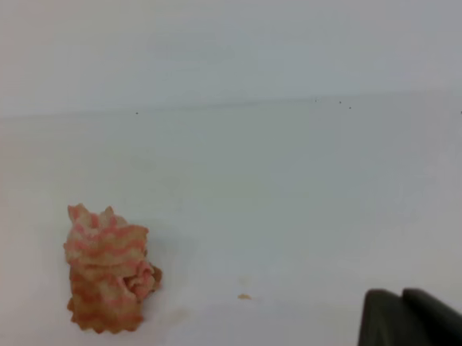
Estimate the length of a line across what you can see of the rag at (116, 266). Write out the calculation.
Real size ≈ 6.0 cm
Edges: (69, 270), (152, 264)
Size in pixels = √((152 − 69)² + (270 − 264)²) = 83 px
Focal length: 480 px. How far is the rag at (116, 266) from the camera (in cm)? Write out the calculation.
Distance from the camera = focal length × real size ÷ size in pixels = 480 × 6.0 ÷ 83 = 34.7 cm
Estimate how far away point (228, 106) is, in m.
0.55
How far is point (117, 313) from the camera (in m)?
0.34
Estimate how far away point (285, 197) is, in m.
0.45
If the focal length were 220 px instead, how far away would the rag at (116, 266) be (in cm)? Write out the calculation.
Distance from the camera = focal length × real size ÷ size in pixels = 220 × 6.0 ÷ 83 = 15.9 cm
